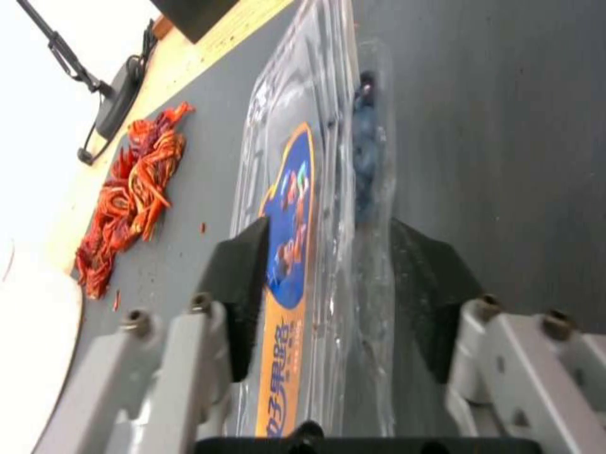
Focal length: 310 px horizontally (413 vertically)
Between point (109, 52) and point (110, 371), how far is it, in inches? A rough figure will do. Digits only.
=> 36
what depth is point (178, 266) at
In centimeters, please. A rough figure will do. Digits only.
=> 29
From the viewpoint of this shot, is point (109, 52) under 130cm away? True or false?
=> true
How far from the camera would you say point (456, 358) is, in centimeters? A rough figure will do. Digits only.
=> 9
